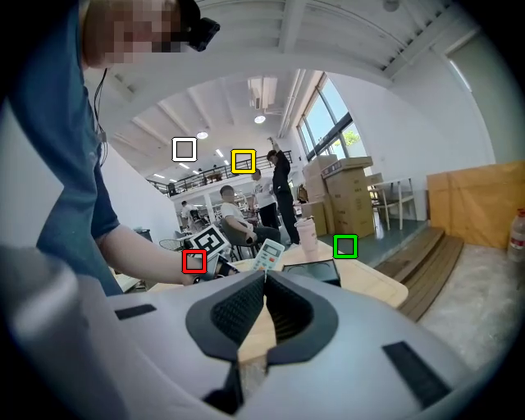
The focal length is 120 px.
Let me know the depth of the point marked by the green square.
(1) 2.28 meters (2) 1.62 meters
2
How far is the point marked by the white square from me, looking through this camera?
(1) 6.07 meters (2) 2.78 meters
1
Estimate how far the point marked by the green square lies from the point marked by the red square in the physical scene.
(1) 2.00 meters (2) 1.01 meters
1
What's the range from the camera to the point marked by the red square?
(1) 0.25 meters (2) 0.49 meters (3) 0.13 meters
1
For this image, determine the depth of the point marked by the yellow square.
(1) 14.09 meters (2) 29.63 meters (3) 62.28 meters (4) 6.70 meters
4
